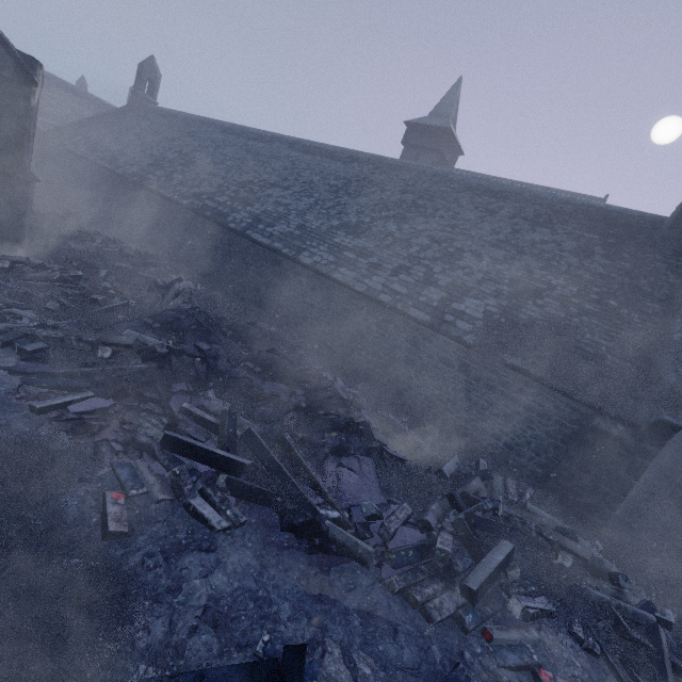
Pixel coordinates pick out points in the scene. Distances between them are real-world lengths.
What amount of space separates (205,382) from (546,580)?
6903mm

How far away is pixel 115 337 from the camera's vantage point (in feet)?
22.8

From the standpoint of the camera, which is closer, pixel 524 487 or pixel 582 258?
pixel 524 487

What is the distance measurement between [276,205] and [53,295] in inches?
407

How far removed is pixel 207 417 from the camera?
585 centimetres

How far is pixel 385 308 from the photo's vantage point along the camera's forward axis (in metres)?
11.2

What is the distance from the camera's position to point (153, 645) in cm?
315

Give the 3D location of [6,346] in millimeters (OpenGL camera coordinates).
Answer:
(-6169, -108, -6297)

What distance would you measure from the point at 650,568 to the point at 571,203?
483 inches

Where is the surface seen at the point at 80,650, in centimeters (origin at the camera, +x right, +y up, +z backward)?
(-209, -248, -273)

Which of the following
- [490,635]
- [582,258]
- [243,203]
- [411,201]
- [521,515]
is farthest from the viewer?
[243,203]

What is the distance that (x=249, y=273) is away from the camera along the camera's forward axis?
14805 mm

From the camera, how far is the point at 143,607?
3.32 meters

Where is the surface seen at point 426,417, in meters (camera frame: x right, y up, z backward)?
(2.61, -2.32, -10.39)

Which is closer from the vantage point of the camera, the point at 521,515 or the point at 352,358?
the point at 521,515

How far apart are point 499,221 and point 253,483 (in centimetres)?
1276

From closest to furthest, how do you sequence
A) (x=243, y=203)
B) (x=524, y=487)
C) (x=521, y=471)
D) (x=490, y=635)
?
1. (x=490, y=635)
2. (x=524, y=487)
3. (x=521, y=471)
4. (x=243, y=203)

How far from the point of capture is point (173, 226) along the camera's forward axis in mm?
18156

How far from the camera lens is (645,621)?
17.4ft

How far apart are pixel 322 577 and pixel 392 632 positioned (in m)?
1.03

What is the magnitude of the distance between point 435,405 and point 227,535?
725 cm

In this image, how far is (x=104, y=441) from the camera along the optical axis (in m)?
4.94
